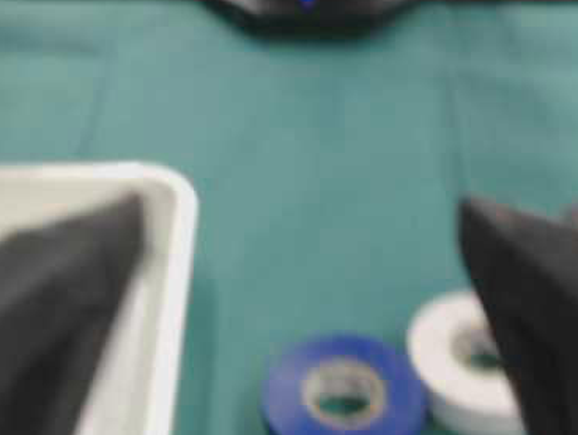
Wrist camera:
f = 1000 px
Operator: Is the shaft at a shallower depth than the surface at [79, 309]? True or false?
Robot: can't see any shaft
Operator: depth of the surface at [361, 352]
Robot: 48.9 cm
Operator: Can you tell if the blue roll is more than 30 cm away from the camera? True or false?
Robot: true
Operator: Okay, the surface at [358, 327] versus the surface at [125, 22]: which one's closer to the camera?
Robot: the surface at [358, 327]
